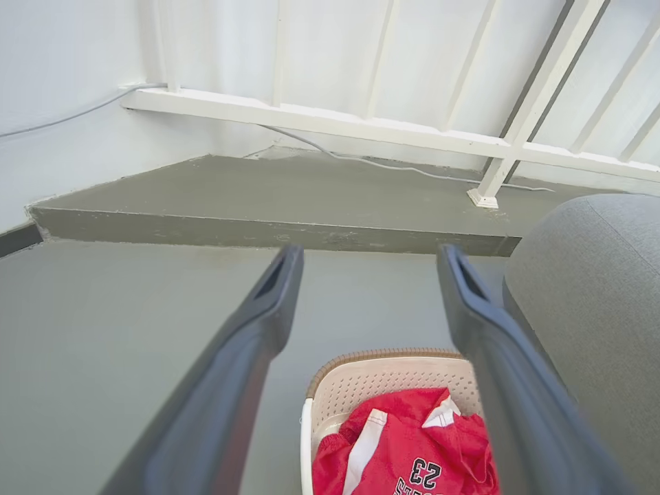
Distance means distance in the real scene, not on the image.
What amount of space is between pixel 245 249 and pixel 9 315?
0.386m

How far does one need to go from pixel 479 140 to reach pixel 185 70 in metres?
0.656

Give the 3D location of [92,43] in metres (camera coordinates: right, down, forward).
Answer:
(-0.380, -0.326, 0.539)

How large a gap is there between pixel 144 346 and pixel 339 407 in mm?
320

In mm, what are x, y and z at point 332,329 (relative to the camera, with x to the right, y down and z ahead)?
(5, 150, 624)

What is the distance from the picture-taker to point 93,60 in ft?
1.814

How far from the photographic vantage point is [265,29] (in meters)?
0.745

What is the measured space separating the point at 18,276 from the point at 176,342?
308 millimetres

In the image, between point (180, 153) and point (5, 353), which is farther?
point (180, 153)

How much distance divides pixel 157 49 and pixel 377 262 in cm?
59.1

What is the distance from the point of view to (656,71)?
0.733m

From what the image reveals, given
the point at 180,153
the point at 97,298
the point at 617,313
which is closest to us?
the point at 617,313

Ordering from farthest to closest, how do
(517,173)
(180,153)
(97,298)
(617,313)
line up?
(517,173) → (180,153) → (97,298) → (617,313)

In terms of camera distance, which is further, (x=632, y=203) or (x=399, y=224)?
(x=399, y=224)

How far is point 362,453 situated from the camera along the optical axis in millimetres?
425

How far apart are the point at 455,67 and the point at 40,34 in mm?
858

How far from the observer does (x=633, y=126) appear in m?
0.833

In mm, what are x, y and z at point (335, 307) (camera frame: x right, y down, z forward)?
(11, 116, 660)

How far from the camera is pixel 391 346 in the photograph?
0.615 meters

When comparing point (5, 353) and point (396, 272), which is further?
point (396, 272)

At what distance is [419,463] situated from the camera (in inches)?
15.80

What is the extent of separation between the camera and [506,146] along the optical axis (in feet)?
2.559

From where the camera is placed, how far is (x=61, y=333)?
54.4 centimetres
